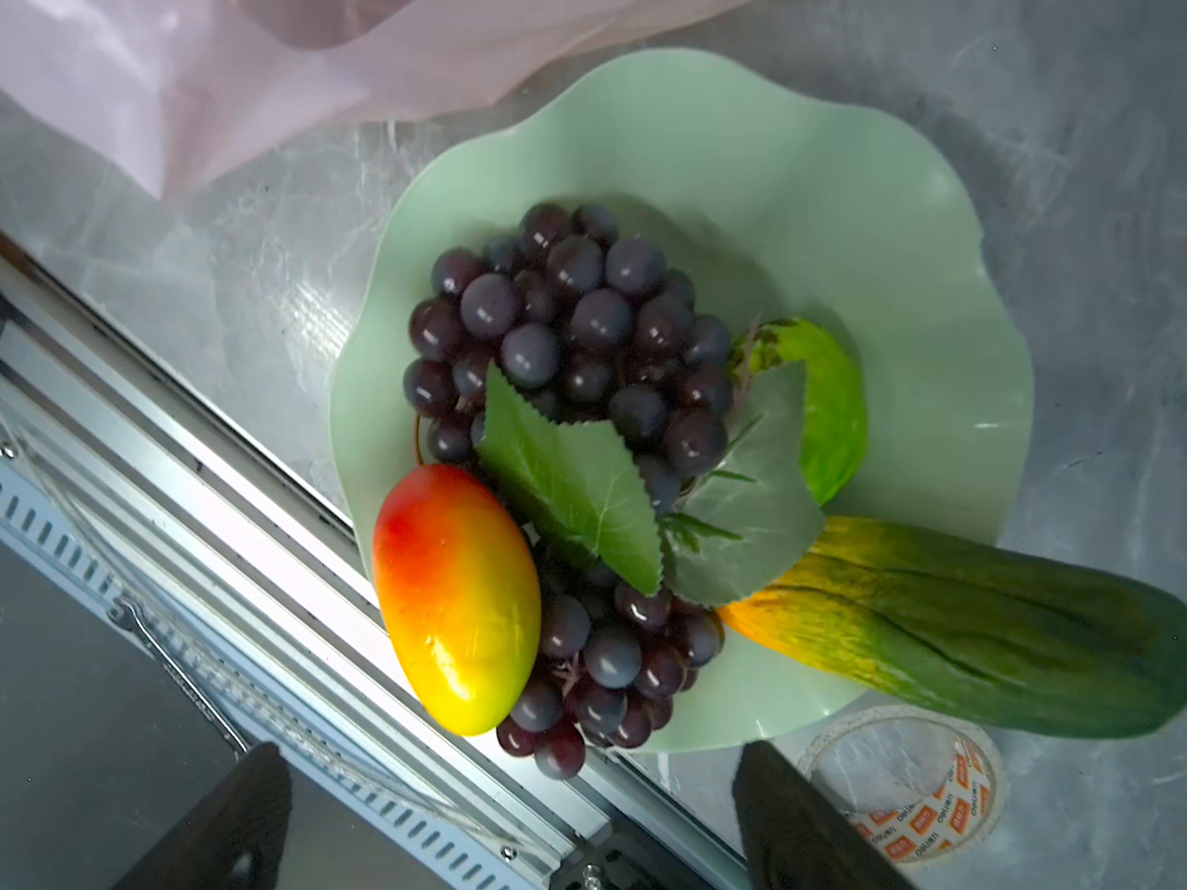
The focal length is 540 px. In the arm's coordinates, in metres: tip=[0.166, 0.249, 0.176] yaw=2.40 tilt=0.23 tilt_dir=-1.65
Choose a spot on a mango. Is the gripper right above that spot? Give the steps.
Mango: pixel (455, 572)
Where the gripper would land: (562, 549)
Offset right in the image ≈ -0.028 m
Offset up in the image ≈ 0.008 m (as if seen from straight overhead; perspective puts the point's pixel below the landing spot)
Image right, in the arm's axes = (cos(yaw), sin(yaw)) = (cos(2.40), sin(2.40)) = (-0.737, 0.675)
Image up, in the arm's axes = (-sin(yaw), cos(yaw)) = (-0.675, -0.737)
Move = offset right × image right + offset up × image up = -0.028 × (-0.737, 0.675) + 0.008 × (-0.675, -0.737) = (0.015, -0.025) m
Target = tip + move = (0.166, 0.249) + (0.015, -0.025) = (0.181, 0.224) m
Distance to move = √(0.015² + (-0.025)²) = 0.029 m
Lined up (within 0.02 m)? 0.029 ≥ 0.02, so no
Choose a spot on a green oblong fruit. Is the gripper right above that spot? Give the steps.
Green oblong fruit: pixel (790, 340)
Where the gripper would land: (562, 549)
Offset right in the image ≈ 0.069 m
Offset up in the image ≈ 0.064 m
Image right, in the arm's axes = (cos(yaw), sin(yaw)) = (cos(2.40), sin(2.40)) = (-0.737, 0.675)
Image up, in the arm's axes = (-sin(yaw), cos(yaw)) = (-0.675, -0.737)
Move = offset right × image right + offset up × image up = 0.069 × (-0.737, 0.675) + 0.064 × (-0.675, -0.737) = (-0.094, -0.001) m
Target = tip + move = (0.166, 0.249) + (-0.094, -0.001) = (0.072, 0.248) m
Distance to move = √((-0.094)² + (-0.001)²) = 0.094 m
Lined up (within 0.02 m)? 0.094 ≥ 0.02, so no
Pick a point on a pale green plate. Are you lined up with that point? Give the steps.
Pale green plate: pixel (795, 197)
Where the gripper would land: (562, 549)
Offset right in the image ≈ 0.068 m
Offset up in the image ≈ 0.105 m
Image right, in the arm's axes = (cos(yaw), sin(yaw)) = (cos(2.40), sin(2.40)) = (-0.737, 0.675)
Image up, in the arm's axes = (-sin(yaw), cos(yaw)) = (-0.675, -0.737)
Move = offset right × image right + offset up × image up = 0.068 × (-0.737, 0.675) + 0.105 × (-0.675, -0.737) = (-0.121, -0.031) m
Target = tip + move = (0.166, 0.249) + (-0.121, -0.031) = (0.045, 0.218) m
Distance to move = √((-0.121)² + (-0.031)²) = 0.125 m
Lined up (within 0.02 m)? 0.125 ≥ 0.02, so no
